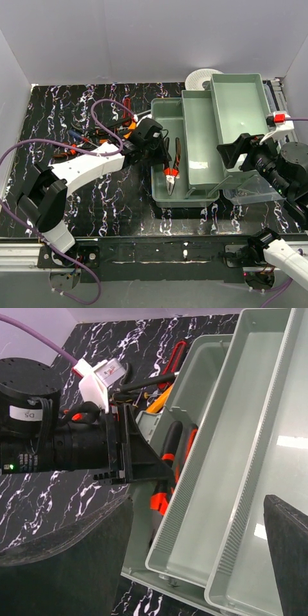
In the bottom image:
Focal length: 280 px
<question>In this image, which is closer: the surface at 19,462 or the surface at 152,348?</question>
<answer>The surface at 19,462</answer>
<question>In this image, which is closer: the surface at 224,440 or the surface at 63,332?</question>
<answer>The surface at 224,440</answer>
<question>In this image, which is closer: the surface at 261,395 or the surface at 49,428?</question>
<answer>The surface at 49,428</answer>
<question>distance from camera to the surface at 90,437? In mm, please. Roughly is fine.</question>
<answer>Roughly 328 mm</answer>
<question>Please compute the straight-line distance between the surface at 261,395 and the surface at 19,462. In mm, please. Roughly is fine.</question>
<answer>Roughly 296 mm</answer>
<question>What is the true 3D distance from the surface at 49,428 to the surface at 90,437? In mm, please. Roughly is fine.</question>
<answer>Roughly 50 mm</answer>
